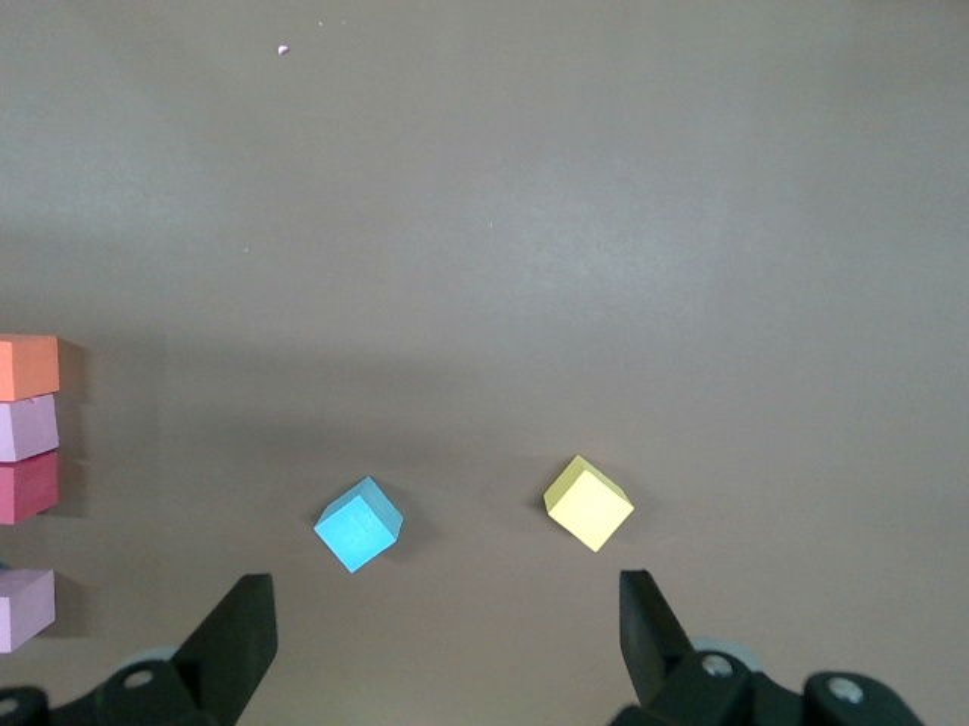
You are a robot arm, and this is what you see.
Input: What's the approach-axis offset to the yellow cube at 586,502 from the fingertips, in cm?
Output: The approach-axis offset between the TCP and the yellow cube at 586,502 is 39.7 centimeters.
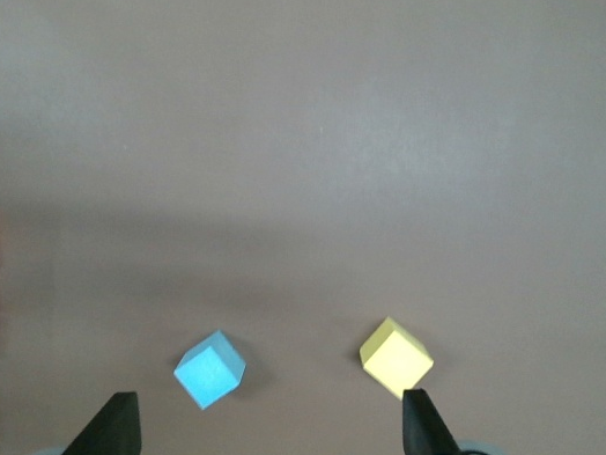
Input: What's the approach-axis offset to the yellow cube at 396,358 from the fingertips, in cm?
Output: The approach-axis offset between the TCP and the yellow cube at 396,358 is 35.7 centimeters.
